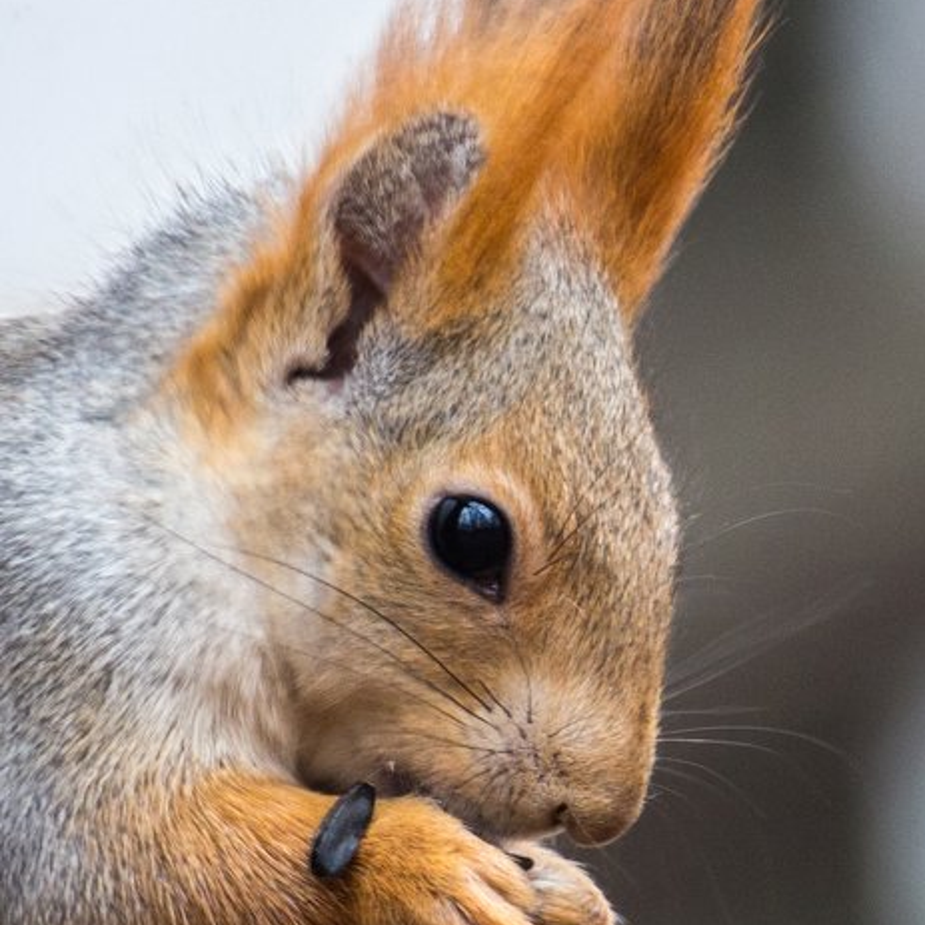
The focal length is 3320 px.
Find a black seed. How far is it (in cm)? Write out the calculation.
Pixel: (342, 832)
Edges: (318, 876), (368, 784)
Size in the image = √((368 - 318)² + (876 - 784)²) = 105 px
Actual size ≈ 1.0 cm
Distance = focal length × actual size / size in the image = 3320 × 1.0 / 105 = 31.6 cm
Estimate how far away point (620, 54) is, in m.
0.357
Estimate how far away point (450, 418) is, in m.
0.337
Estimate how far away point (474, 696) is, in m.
0.326
